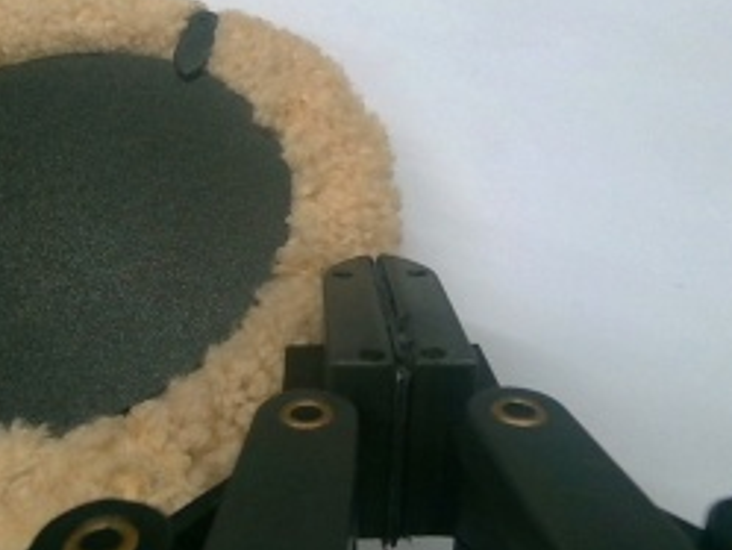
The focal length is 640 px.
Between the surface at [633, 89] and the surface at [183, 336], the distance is 14.2 cm.
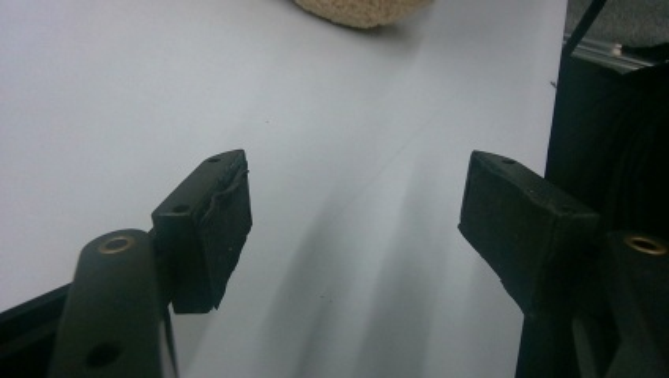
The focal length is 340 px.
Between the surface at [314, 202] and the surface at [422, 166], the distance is 4.8 cm.
